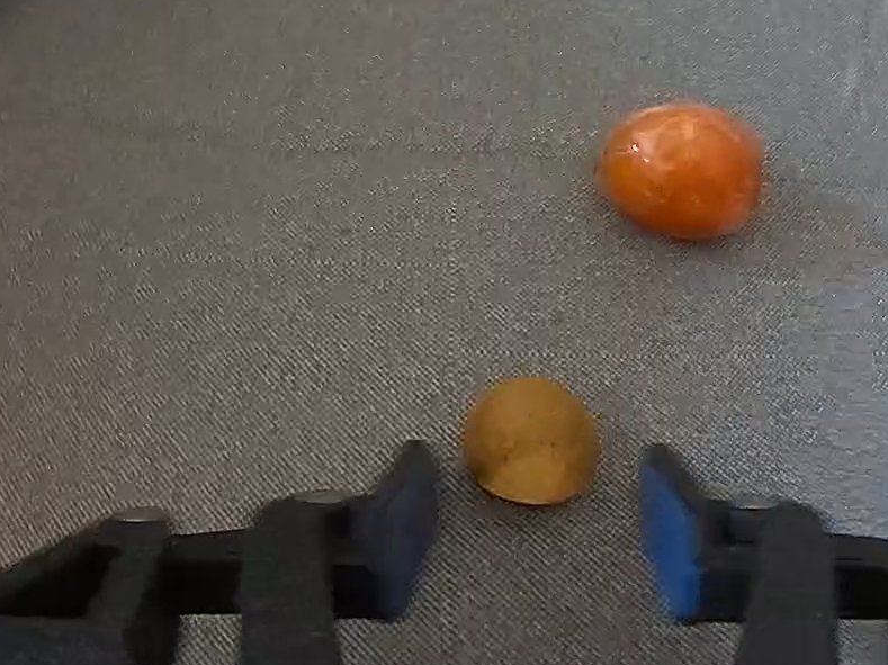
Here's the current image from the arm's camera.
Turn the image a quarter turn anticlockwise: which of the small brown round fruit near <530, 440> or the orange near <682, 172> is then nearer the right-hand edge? the small brown round fruit
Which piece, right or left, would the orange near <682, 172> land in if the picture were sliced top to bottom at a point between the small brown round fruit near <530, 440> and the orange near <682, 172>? right
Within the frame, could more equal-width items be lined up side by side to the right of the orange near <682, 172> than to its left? no
